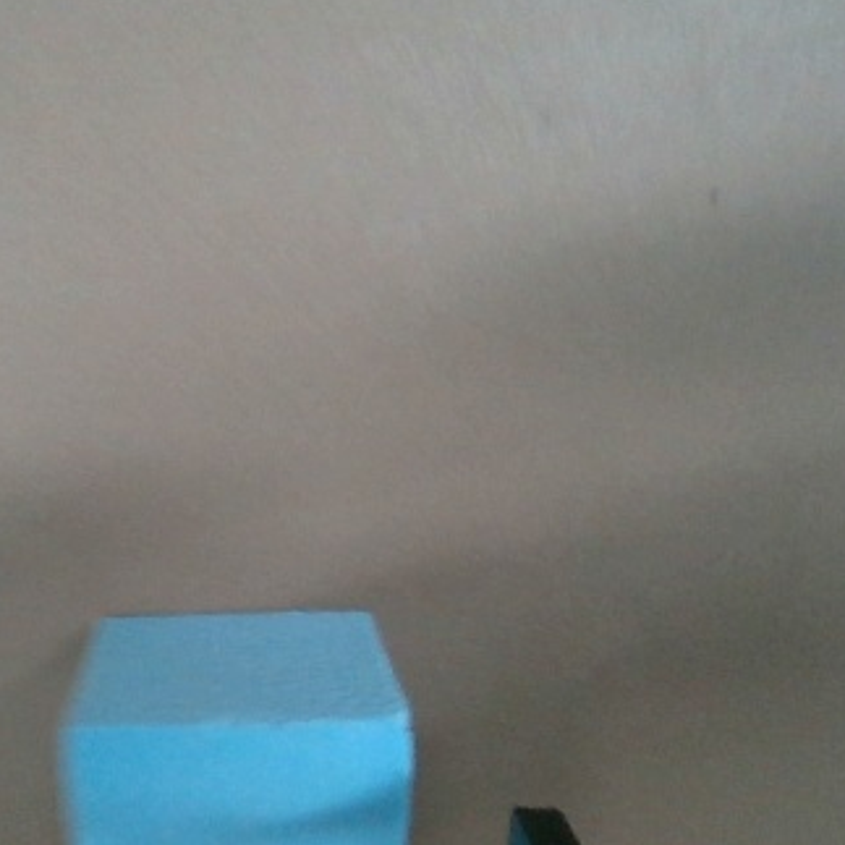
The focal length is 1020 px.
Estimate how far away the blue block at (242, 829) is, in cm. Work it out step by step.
Physical size: about 5.1 cm
Endpoints: (68, 837), (408, 822)
Apparent size = sqrt((408 - 68)^2 + (837 - 822)^2) = 340 px
Depth = focal length * physical size / apparent size = 1020 * 5.1 / 340 = 15.3 cm
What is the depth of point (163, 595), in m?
0.197
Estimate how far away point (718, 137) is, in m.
0.184
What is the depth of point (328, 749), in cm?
15.1
